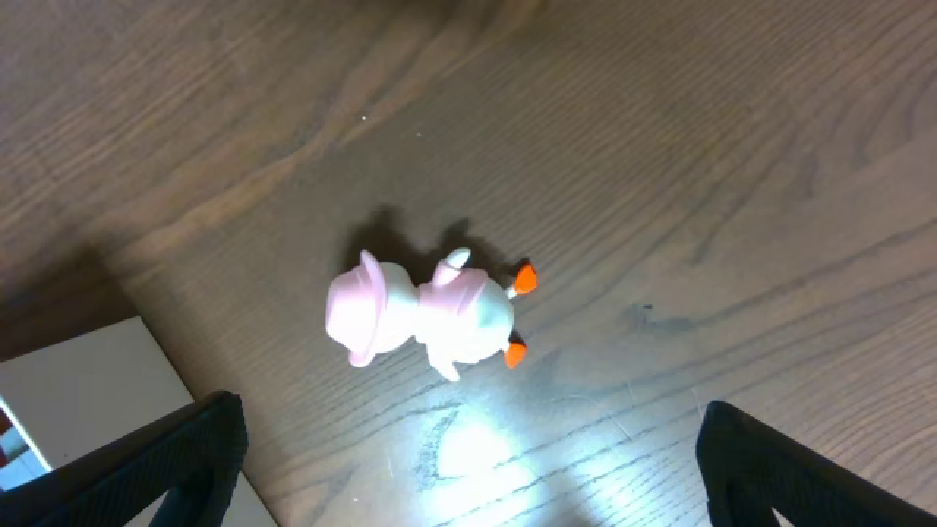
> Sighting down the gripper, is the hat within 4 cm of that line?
nope
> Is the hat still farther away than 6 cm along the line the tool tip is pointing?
yep
